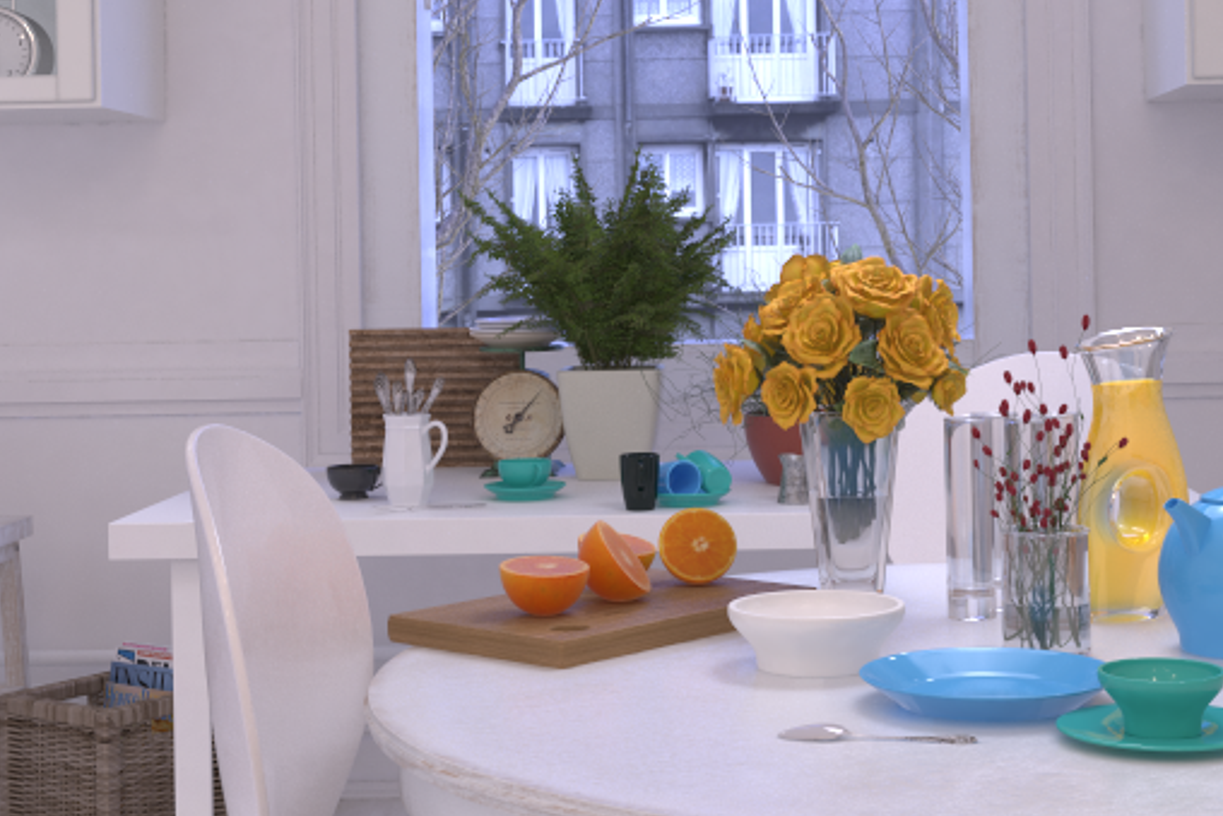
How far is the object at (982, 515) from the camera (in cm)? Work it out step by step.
Opposite edges: (1012, 421), (1020, 644)
Real span ~ 21.0 cm
Span in pixels = sqrt((1020 - 1012)**2 + (644 - 421)**2) = 223 px
Focal length ~ 2130 px
Distance = focal length * real span / span in pixels = 2130 * 21.0 / 223 = 200.6 cm
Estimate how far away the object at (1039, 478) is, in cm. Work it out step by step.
Opposite edges: (1058, 346), (1047, 650)
Real span ~ 25.5 cm
Span in pixels = sqrt((1058 - 1047)**2 + (650 - 346)**2) = 304 px
Distance = focal length * real span / span in pixels = 2130 * 25.5 / 304 = 178.7 cm
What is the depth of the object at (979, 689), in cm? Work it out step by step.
Opposite edges: (865, 681), (1100, 681)
Real span ~ 17.8 cm
Span in pixels = 1100 - 865 = 235 px
Distance = focal length * real span / span in pixels = 2130 * 17.8 / 235 = 161.3 cm
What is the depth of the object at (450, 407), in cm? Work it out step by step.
Opposite edges: (348, 369), (521, 369)
Real span ~ 29.4 cm
Span in pixels = 521 - 348 = 173 px
Distance = focal length * real span / span in pixels = 2130 * 29.4 / 173 = 362.0 cm
